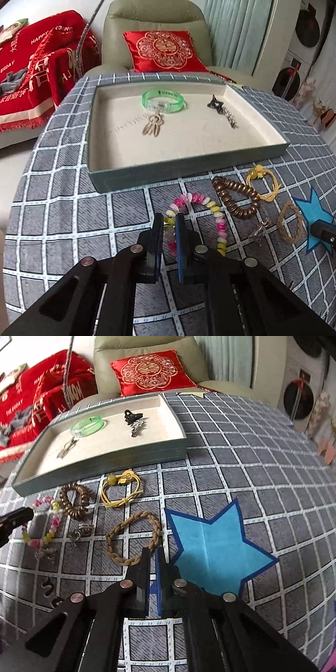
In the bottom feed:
**Question:** Estimate how far from the lens the grey-green tray at (x=103, y=465) is. Report lengths in cm. No need to be exact. Digits only.
**Answer:** 19

**Question:** Estimate how far from the lens pixel (x=135, y=462) is. Report lengths in cm. No need to be exact. Digits only.
**Answer:** 20

**Question:** Estimate how far from the lens pixel (x=133, y=489) is. Report lengths in cm. No need to be exact. Digits only.
**Answer:** 19

**Question:** Estimate how far from the lens pixel (x=125, y=561) is. Report lengths in cm. No need to be exact. Digits only.
**Answer:** 14

**Question:** Estimate how far from the lens pixel (x=187, y=489) is. Report lengths in cm. No need to be exact. Digits only.
**Answer:** 19

**Question:** Estimate how far from the lens pixel (x=237, y=499) is. Report lengths in cm. No need to be exact. Digits only.
**Answer:** 18

**Question:** Which is farther from the spot the photo was taken from, pixel (x=123, y=532) or pixel (x=93, y=608)?
**Answer:** pixel (x=123, y=532)

